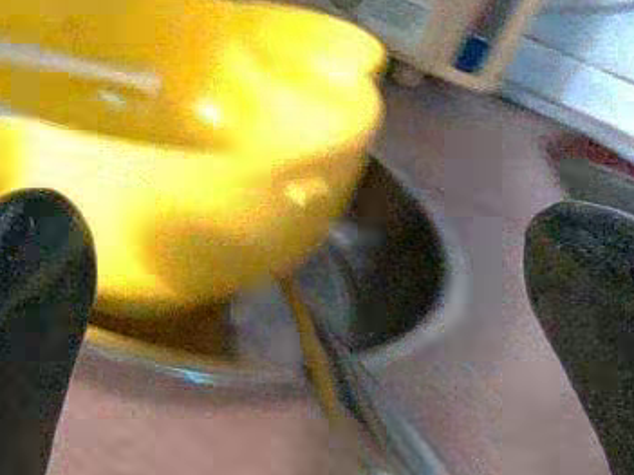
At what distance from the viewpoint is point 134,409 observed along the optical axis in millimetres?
159

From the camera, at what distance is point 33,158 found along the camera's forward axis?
126 millimetres

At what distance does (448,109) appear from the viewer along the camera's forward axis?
0.444m

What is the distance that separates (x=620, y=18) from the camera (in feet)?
1.793

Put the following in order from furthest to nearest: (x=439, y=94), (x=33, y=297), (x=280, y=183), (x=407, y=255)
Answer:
1. (x=439, y=94)
2. (x=407, y=255)
3. (x=280, y=183)
4. (x=33, y=297)

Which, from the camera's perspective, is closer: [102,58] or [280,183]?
[280,183]

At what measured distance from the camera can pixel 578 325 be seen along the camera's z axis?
9.3 cm

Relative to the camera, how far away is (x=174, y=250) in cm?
13.9

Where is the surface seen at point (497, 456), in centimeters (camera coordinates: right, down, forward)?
(4.7, 5.7, 19.7)

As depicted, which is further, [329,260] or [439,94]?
[439,94]

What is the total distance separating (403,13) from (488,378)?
23.1cm

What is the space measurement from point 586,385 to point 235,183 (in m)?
0.070

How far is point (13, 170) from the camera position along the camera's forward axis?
12.6 cm

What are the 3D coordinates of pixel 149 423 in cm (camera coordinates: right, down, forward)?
(-3.6, 4.0, 15.7)

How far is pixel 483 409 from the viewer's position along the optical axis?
21.0cm

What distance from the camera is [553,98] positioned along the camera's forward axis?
0.578 meters

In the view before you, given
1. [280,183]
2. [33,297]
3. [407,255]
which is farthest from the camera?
[407,255]

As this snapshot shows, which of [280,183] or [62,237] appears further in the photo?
[280,183]

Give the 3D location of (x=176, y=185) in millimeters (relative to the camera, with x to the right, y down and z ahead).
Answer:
(-25, -9, 131)

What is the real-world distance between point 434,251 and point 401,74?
0.239 m

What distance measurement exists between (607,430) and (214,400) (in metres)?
0.101

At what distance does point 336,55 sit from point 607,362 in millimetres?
153

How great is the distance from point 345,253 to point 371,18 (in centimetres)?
19.9
